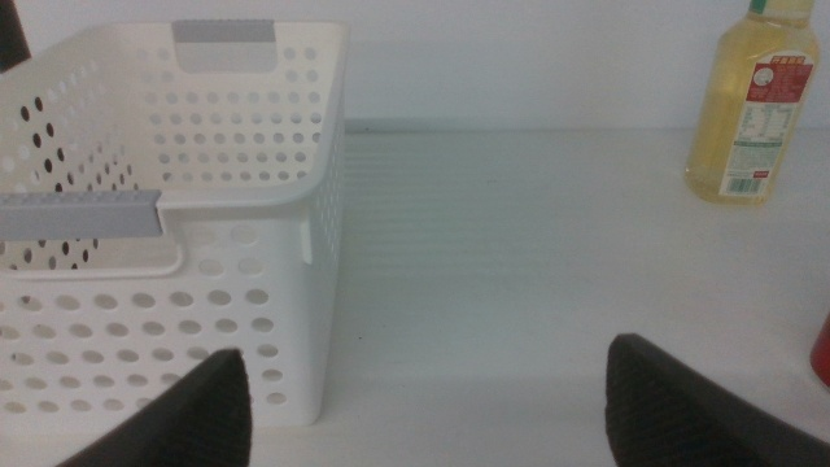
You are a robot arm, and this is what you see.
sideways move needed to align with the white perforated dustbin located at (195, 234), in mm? 90 millimetres to the left
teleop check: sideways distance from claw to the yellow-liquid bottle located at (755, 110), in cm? 25.5 centimetres to the right
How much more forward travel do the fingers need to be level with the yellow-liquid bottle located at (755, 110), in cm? 35.2 centimetres
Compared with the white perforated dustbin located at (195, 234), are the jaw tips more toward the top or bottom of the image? bottom
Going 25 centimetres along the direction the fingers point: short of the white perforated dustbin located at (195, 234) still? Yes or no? no
